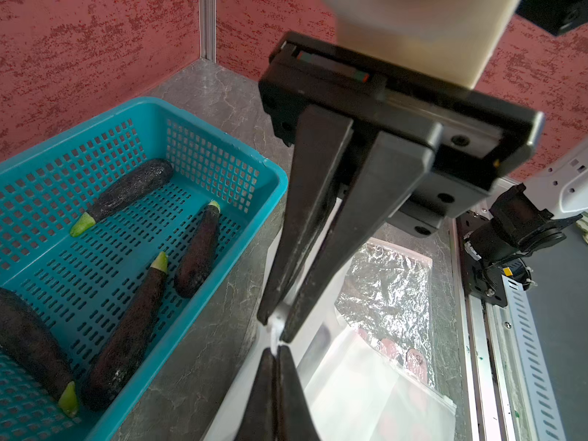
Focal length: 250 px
- the teal basket at (270, 179) depth value (mm): 349
- deeper of the spot at pixel (340, 255) and the spot at pixel (368, 374): spot at pixel (368, 374)
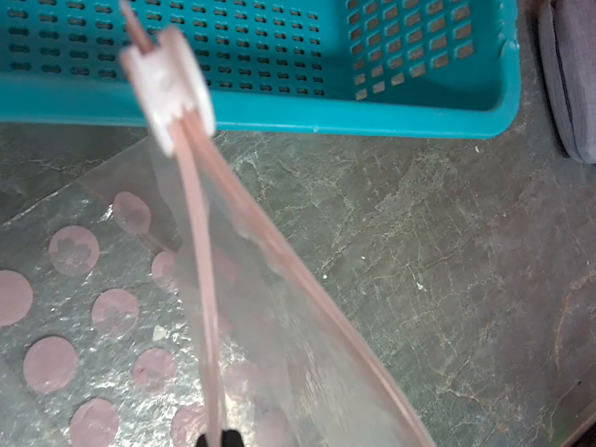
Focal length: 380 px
- the spot at pixel (441, 192) depth value (mm): 365
- deeper of the spot at pixel (537, 304) and the spot at pixel (74, 399): spot at pixel (537, 304)
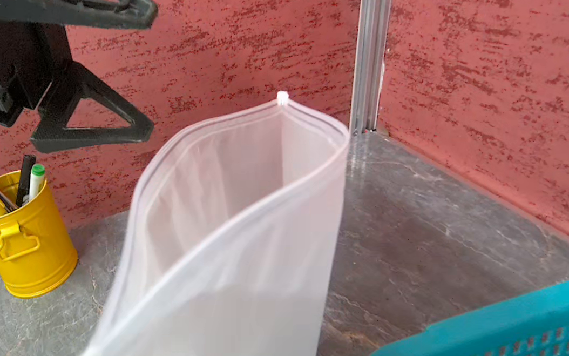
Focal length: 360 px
- the yellow pencil cup at (25, 245) depth value (mm): 347
- deeper of the spot at pixel (115, 201) and the spot at pixel (55, 134): spot at pixel (115, 201)
